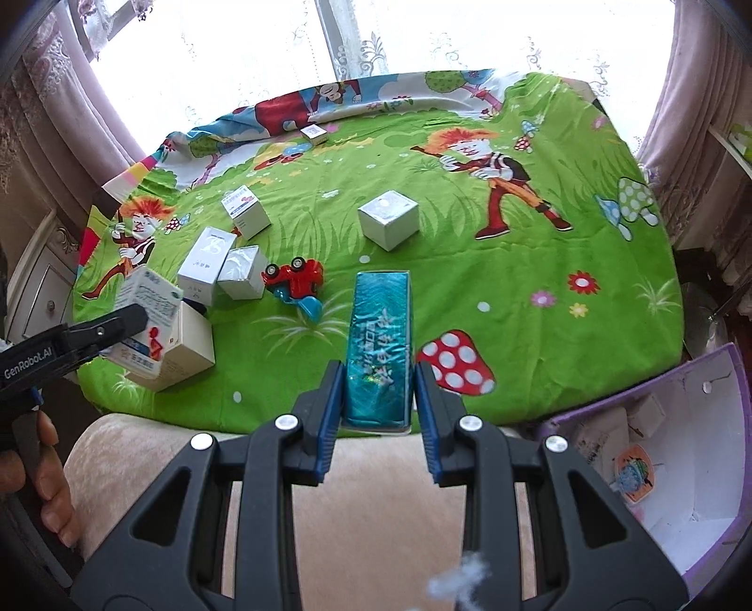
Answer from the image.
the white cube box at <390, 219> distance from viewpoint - 25.7 cm
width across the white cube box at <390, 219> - 6.1 cm
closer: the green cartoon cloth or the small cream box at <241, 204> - The green cartoon cloth
